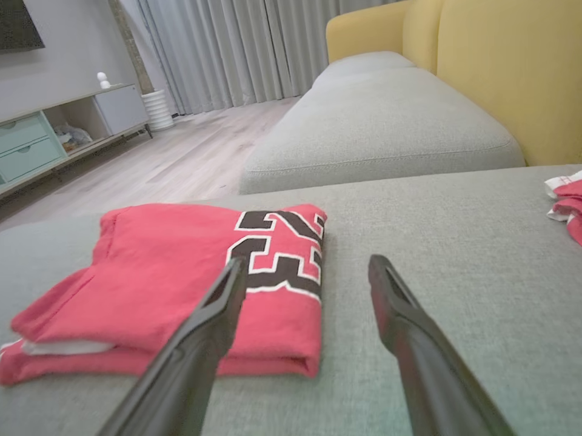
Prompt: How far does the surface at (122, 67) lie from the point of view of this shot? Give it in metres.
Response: 3.02 meters

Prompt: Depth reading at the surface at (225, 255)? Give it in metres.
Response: 0.20 meters

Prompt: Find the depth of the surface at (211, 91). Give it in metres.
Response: 3.69 meters

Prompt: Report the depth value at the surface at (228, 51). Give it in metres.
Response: 3.44 meters

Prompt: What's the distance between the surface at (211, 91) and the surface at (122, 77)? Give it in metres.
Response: 0.98 meters

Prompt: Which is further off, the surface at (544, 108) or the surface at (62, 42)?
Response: the surface at (62, 42)

